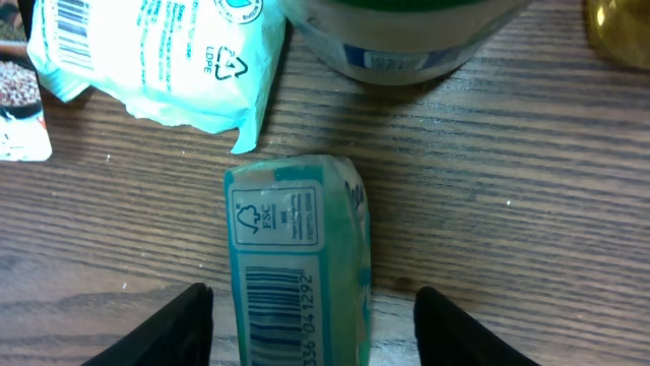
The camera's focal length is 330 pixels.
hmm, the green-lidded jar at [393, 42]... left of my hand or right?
Right.
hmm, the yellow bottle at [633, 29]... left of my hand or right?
Right.
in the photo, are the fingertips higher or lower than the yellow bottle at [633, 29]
Lower.
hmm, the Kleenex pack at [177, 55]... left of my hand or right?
Left.
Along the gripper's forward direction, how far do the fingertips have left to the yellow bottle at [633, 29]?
3.2 cm.
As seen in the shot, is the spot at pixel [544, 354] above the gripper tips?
No.
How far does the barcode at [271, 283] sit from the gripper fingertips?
3.6 cm.
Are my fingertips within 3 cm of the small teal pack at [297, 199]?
No.
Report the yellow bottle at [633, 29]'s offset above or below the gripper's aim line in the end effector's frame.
Up 7.2 cm.
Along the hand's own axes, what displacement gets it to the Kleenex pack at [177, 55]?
Left 4.1 cm; up 6.5 cm; forward 2.7 cm.
